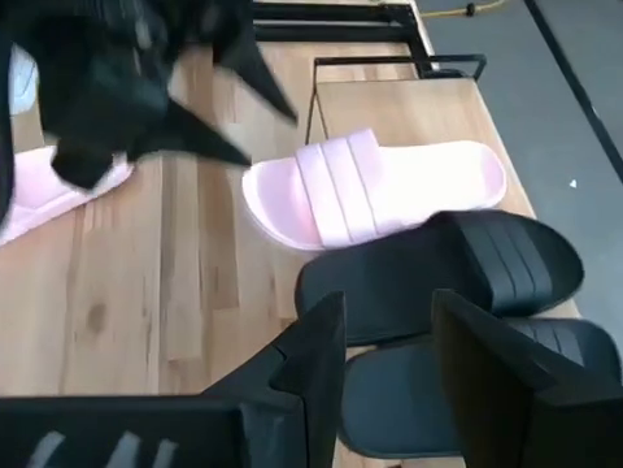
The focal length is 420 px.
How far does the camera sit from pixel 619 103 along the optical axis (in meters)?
1.990

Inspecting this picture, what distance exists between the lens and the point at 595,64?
211.4cm

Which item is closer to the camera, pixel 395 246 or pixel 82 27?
pixel 82 27

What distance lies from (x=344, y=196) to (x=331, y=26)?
510 mm

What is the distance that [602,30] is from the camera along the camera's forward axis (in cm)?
226.6

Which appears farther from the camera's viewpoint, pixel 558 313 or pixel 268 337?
pixel 268 337

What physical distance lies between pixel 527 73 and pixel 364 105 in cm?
199.7

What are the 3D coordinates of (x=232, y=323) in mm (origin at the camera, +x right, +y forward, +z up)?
(-88, 493, -102)

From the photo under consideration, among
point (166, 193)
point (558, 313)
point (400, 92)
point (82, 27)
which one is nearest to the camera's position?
point (82, 27)

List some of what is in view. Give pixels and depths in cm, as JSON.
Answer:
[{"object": "black slides", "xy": [451, 274], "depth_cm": 33.8}]

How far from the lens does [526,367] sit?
63 millimetres

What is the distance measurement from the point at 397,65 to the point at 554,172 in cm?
138.4

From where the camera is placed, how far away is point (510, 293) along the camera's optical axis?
325 mm

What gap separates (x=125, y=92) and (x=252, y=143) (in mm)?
409

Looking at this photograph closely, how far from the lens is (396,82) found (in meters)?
0.487

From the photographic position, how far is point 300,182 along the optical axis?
0.360 m

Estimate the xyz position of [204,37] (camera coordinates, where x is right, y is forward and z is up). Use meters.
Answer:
(-0.053, 0.216, 0.098)

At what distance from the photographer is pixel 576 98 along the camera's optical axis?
6.515 ft
